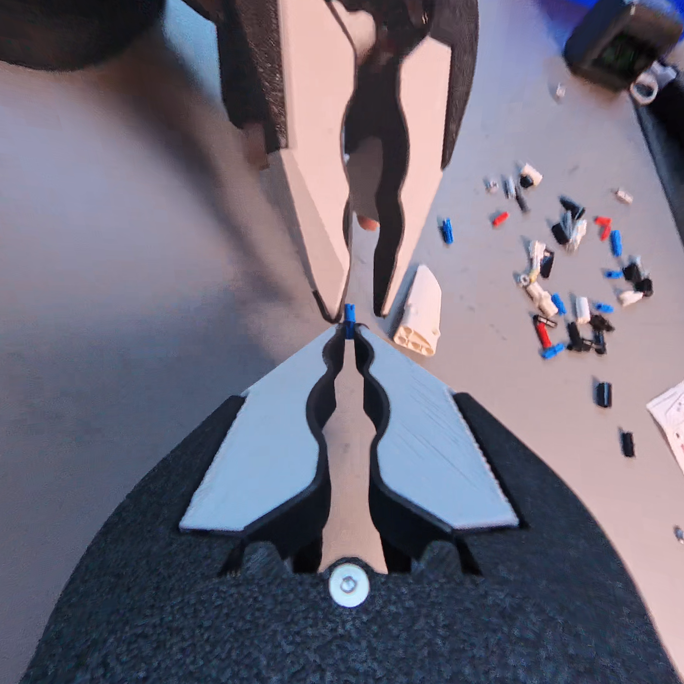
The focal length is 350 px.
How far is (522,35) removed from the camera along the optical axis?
1.160 feet

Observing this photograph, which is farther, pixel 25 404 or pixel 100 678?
pixel 25 404

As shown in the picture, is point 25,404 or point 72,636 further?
point 25,404

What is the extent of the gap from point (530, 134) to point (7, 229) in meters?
0.360

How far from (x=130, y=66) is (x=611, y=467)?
0.362 metres

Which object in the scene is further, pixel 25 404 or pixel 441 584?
pixel 25 404

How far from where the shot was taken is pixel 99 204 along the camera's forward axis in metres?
0.171

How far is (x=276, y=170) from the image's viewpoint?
4.85 inches

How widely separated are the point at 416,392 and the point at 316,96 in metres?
0.099

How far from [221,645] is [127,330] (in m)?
0.142

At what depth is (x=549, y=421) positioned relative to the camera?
0.665ft

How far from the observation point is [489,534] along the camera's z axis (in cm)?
6.0

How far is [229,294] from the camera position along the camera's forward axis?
174mm

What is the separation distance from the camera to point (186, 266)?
0.173 metres

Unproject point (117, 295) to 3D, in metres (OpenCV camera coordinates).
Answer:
(-0.099, -0.020, 0.159)

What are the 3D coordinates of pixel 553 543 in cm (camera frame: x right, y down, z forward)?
(3.8, 3.6, 5.8)

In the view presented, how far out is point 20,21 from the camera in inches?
6.93

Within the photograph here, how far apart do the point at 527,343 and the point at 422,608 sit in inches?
8.16

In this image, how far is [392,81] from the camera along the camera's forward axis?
0.431 feet

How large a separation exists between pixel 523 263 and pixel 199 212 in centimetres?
20.9

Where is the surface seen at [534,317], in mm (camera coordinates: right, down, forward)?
(128, -15, 226)
